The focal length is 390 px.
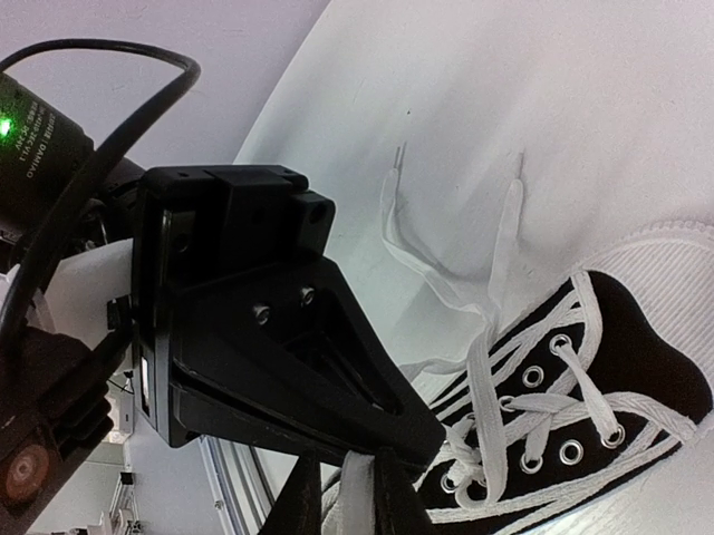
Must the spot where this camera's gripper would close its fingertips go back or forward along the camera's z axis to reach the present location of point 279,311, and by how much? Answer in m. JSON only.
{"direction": "forward", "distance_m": 0.020}

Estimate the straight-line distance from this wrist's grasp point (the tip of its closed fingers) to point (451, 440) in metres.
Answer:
0.048

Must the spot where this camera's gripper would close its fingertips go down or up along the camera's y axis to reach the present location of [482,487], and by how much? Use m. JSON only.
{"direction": "down", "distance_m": 0.025}

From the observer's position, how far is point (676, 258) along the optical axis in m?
0.101

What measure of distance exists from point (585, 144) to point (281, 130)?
395 mm

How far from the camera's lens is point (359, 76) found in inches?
14.60

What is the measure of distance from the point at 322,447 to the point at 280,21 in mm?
597

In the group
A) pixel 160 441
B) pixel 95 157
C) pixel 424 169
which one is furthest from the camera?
pixel 160 441

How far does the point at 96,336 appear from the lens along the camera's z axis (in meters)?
0.100

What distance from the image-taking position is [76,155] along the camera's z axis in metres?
0.120

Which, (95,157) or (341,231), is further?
(341,231)

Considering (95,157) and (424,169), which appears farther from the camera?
(424,169)

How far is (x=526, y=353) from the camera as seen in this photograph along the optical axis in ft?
0.441

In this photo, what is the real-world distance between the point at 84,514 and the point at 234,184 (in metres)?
1.981

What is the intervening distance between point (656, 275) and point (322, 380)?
0.119 metres

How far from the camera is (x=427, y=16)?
31.1 centimetres

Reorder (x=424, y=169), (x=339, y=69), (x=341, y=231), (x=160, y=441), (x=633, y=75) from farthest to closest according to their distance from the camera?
(x=160, y=441) → (x=339, y=69) → (x=341, y=231) → (x=424, y=169) → (x=633, y=75)

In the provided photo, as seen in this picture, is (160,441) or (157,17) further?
(160,441)

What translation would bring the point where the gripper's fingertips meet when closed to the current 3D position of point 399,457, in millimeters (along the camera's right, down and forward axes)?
(12, 0, 2)

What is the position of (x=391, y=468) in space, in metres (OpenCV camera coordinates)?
(0.010, 0.046, 0.080)

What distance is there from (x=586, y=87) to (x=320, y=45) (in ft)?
1.324

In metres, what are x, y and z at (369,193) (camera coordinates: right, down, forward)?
(0.017, -0.061, 0.309)

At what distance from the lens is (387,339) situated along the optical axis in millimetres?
253

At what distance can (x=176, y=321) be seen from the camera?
98mm

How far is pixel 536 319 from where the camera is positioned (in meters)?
0.140

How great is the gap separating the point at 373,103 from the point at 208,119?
1.094 ft

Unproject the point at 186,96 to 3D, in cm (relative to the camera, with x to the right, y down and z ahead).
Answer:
(-24.9, -26.4, 51.6)
